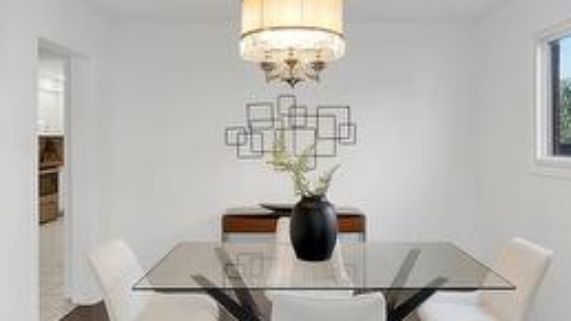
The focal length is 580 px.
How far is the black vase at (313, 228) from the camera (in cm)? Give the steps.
Endpoints: (314, 195), (314, 262)
True size: about 33.8 cm
Size in the image = 262 - 195 = 67 px
Distance from the camera = focal length * true size / size in the image = 580 * 33.8 / 67 = 292.6 cm
